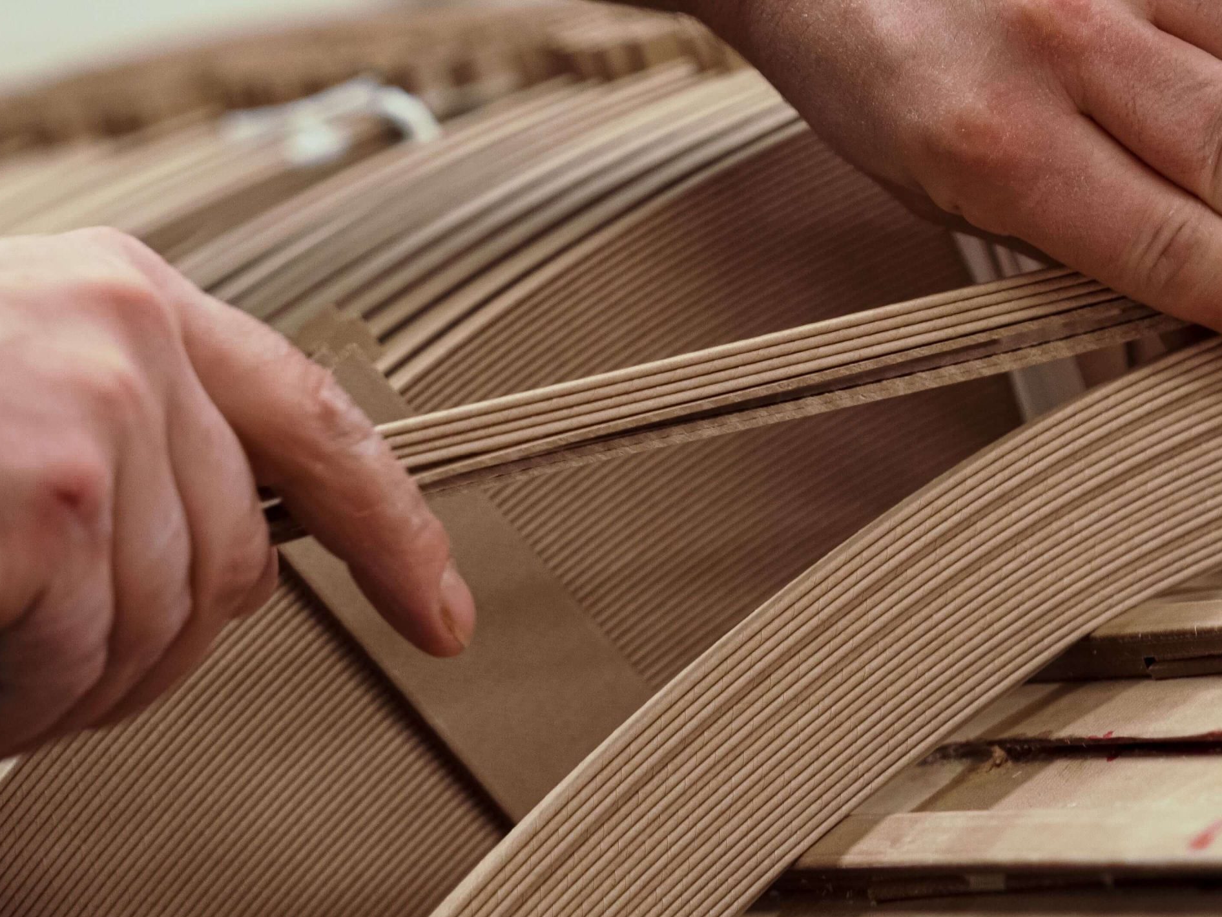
The white clip located at x=324, y=119 lies at roughly 53.9 cm from the camera.
The longest side of the white clip located at x=324, y=119 is approximately 5.5 cm.
